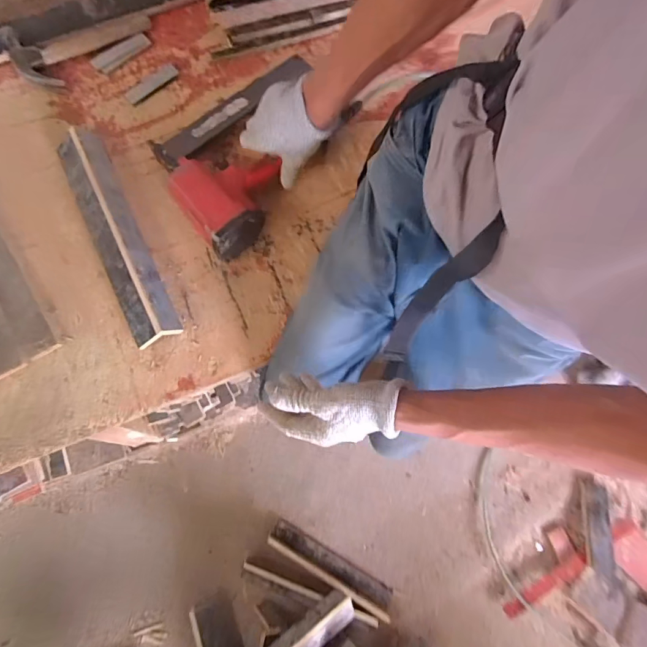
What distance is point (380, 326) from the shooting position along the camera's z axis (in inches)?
23.68

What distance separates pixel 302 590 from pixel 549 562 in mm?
740

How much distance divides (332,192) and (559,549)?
4.163 ft

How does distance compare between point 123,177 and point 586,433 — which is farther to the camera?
point 123,177

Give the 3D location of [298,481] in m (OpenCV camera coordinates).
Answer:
(-0.082, 0.489, 1.251)

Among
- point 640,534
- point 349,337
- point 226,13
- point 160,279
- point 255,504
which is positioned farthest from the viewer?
point 640,534

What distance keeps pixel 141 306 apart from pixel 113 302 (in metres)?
0.07

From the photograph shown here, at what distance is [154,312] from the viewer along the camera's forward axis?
595 mm

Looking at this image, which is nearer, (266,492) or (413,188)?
(413,188)

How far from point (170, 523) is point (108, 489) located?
0.21m

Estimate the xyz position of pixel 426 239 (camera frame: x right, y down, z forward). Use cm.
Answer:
(11.6, -9.5, 50.4)

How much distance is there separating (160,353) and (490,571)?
120.6 cm

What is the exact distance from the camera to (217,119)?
26.88 inches

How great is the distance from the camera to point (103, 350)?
61.5cm

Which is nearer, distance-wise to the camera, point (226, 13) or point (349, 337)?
point (349, 337)

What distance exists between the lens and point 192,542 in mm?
1152

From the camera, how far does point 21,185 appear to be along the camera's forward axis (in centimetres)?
63.9

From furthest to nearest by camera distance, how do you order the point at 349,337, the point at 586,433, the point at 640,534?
the point at 640,534, the point at 349,337, the point at 586,433

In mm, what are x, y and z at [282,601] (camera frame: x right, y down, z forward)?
(-125, 809, 1160)

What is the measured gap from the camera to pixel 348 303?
546 millimetres

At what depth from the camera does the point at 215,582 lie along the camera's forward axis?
116.4cm

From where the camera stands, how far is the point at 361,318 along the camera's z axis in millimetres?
559

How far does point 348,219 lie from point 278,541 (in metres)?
1.00
